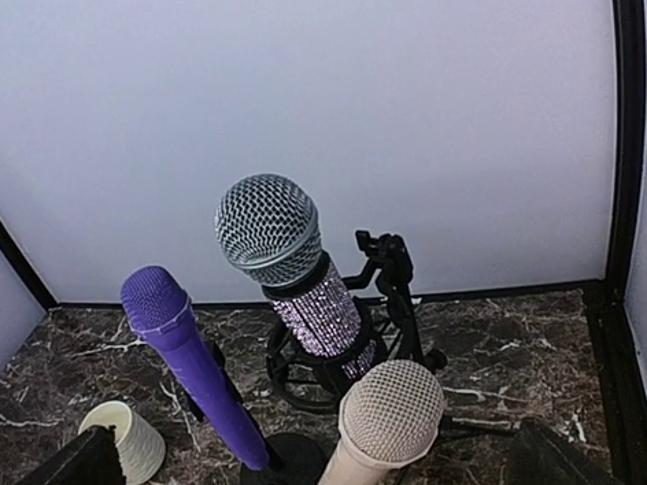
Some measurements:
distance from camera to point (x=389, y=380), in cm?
20.2 centimeters.
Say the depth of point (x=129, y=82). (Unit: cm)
60.8 centimeters.
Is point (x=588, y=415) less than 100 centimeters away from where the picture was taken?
Yes.
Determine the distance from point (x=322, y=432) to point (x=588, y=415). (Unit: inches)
12.9 inches.
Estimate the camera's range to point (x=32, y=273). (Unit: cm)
97.9 centimeters.
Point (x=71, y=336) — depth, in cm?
87.9 centimeters.
